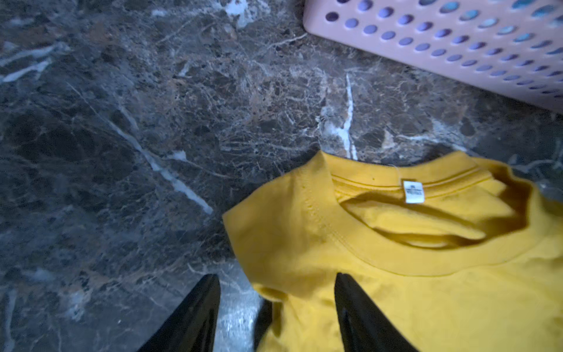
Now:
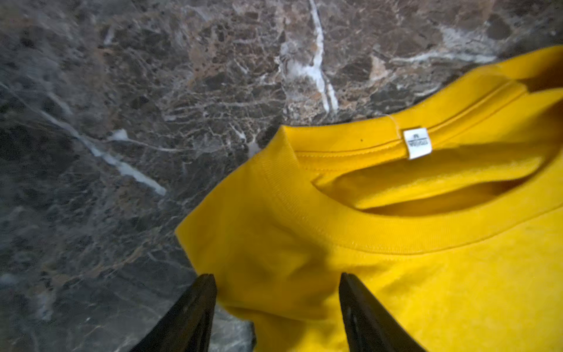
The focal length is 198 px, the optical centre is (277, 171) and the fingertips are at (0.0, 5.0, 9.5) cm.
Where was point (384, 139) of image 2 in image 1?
[389, 183]
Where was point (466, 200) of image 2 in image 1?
[439, 244]
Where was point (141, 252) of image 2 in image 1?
[181, 262]
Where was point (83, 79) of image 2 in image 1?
[154, 101]
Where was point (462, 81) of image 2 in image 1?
[450, 156]
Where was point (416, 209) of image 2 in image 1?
[407, 240]
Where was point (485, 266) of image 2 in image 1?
[442, 295]
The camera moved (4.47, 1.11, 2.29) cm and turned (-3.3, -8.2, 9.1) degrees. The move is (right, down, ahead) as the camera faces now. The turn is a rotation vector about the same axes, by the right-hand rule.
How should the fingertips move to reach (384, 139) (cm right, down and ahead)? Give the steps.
Same point in image 1: (389, 183)
Lens distortion: small
Corrected for the turn = (389, 183) rotated by (3.3, 8.2, -9.1) degrees = (430, 150)
Parallax in x = 430 − 384 = 46 px
Pixels from centre = 430 − 277 = 153 px
Depth = (focal length × move right − pixels from centre × move ahead) ÷ parallax = (198 × 4.47 − 153 × 2.29) ÷ 46 = (885.06 − 350.37) ÷ 46 = 534.69 ÷ 46 = 11.6 cm
Right of the camera ≈ 6.4 cm
Down from the camera ≈ -1.7 cm
Offset = (right, down, depth) − fingertips = (6.4, -1.7, 11.6) − (0.0, 5.0, 9.5) = (6.4, -6.7, 2.1) cm
Between the fingers? no
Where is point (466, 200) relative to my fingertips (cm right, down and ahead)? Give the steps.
Same point in image 1: (439, 244)
Lens distortion: small
Corrected for the turn = (439, 244) rotated by (3.3, 8.2, -9.1) degrees = (500, 209)
Parallax in x = 500 − 466 = 34 px
Pixels from centre = 500 − 277 = 223 px
Depth = (focal length × move right − pixels from centre × move ahead) ÷ parallax = (198 × 4.47 − 223 × 2.29) ÷ 34 = (885.06 − 510.67) ÷ 34 = 374.39 ÷ 34 = 11.0 cm
Right of the camera = (x − centre x) × depth ÷ focal length = (466 − 277) × 11.0 ÷ 198 = 10.5 cm
Down from the camera = (y − centre y) × depth ÷ focal length = (200 − 171) × 11.0 ÷ 198 = 1.6 cm
Offset = (right, down, depth) − fingertips = (10.5, 1.6, 11.0) − (0.0, 5.0, 9.5) = (10.5, -3.4, 1.5) cm
Between the fingers? no
